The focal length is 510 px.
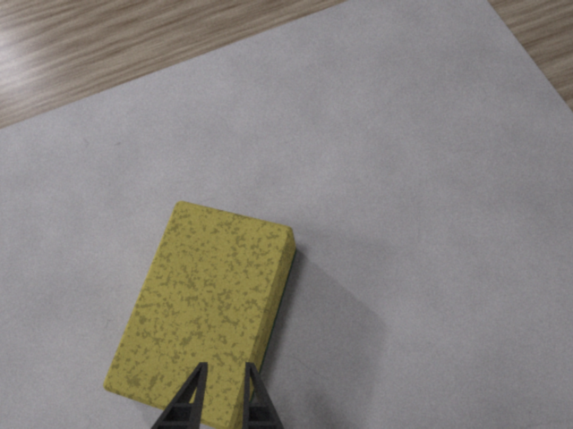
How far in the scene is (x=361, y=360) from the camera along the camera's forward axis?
260 millimetres

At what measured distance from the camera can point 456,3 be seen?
1.139 ft

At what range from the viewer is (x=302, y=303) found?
0.901 feet

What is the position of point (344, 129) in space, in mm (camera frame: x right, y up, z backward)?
(36, 53, -316)

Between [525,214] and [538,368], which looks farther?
[525,214]

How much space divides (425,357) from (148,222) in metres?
0.173

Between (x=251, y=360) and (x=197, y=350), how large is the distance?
0.026 m

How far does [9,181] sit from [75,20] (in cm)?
13.9

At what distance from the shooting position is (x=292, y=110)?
0.325 metres

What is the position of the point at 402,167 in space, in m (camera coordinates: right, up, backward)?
(0.068, 0.028, -0.302)

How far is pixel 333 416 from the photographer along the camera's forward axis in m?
0.251

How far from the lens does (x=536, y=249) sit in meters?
0.275

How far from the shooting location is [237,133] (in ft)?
1.056

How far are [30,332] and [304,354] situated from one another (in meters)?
0.155

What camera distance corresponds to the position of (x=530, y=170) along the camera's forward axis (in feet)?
0.964
